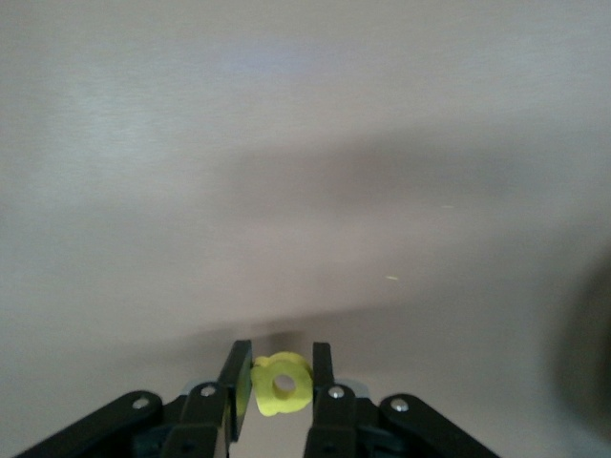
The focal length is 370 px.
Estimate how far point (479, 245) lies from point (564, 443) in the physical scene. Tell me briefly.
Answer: Roughly 11.9 cm.
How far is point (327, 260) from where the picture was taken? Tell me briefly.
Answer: Maybe 16.8 cm.
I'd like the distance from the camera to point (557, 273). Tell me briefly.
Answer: It's 16.9 cm away.
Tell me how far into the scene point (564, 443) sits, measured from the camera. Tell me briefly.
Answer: That's 18.9 cm.
